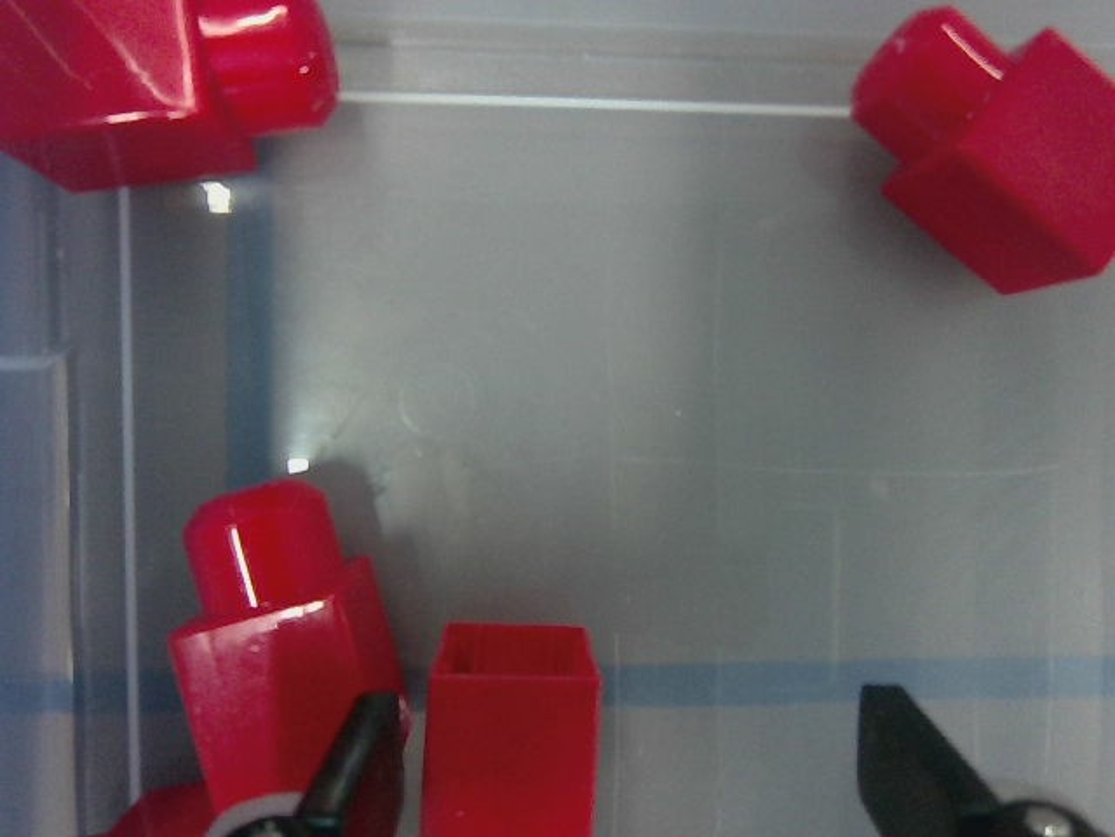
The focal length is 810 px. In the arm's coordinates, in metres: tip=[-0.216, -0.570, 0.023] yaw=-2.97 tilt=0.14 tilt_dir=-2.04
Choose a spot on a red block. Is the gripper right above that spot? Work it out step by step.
Red block: pixel (513, 707)
Where the gripper would land: (608, 672)
Offset right in the picture ≈ -0.022 m
Offset up in the picture ≈ 0.007 m (as if seen from straight overhead; perspective puts the point's pixel below the landing spot)
Picture right, in the arm's axes = (cos(yaw), sin(yaw)) = (cos(-2.97), sin(-2.97)) = (-0.985, -0.171)
Picture up, in the arm's axes = (-sin(yaw), cos(yaw)) = (0.171, -0.985)
Move = offset right × picture right + offset up × picture up = -0.022 × (-0.985, -0.171) + 0.007 × (0.171, -0.985) = (0.023, -0.003) m
New position = tip + move = (-0.216, -0.570) + (0.023, -0.003) = (-0.193, -0.573) m
Distance to move = √(0.023² + (-0.003)²) = 0.023 m
Lined up (within 0.02 m)? 0.023 ≥ 0.02, so no
